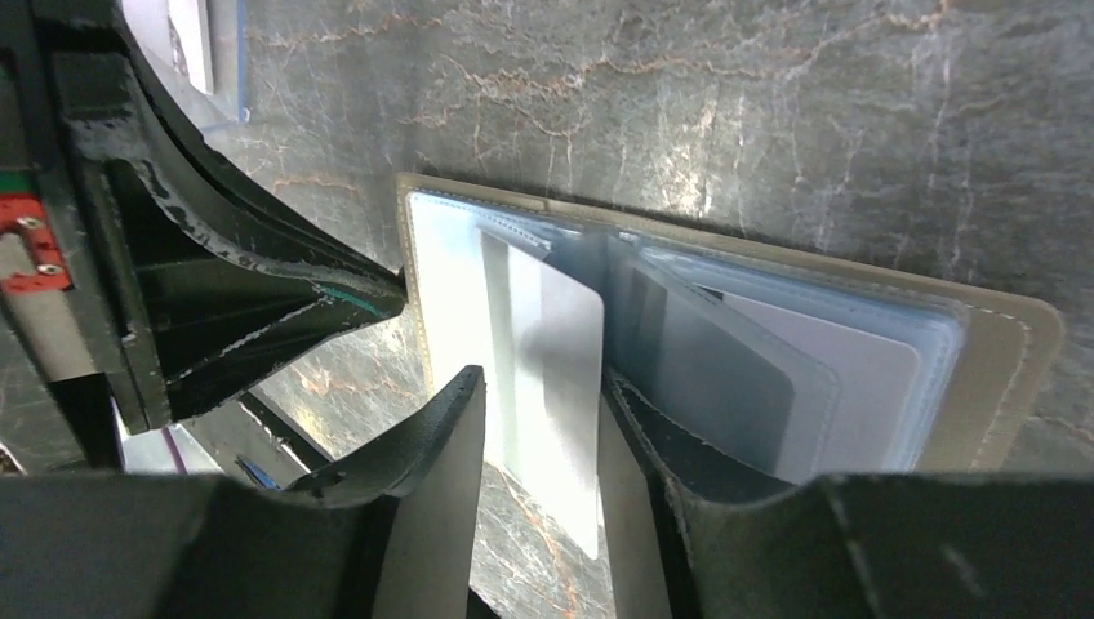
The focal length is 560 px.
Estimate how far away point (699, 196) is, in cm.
11.9
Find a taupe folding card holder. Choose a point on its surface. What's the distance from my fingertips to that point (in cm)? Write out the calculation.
Where the fingertips would meet: at (539, 375), depth ≈ 14.9 cm
Taupe folding card holder: at (830, 364), depth ≈ 10.9 cm
Forward = object depth - fingertip depth = 10.9 - 14.9 = -4.0 cm
Right of the fingertips ≈ 5.7 cm
Down from the fingertips ≈ -0.7 cm
Distance = sqrt(forward^2 + right^2 + down^2) = sqrt((-4.0)^2 + 5.7^2 + (-0.7)^2) = 7.0 cm
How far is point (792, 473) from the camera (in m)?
0.12
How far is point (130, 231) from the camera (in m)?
0.10
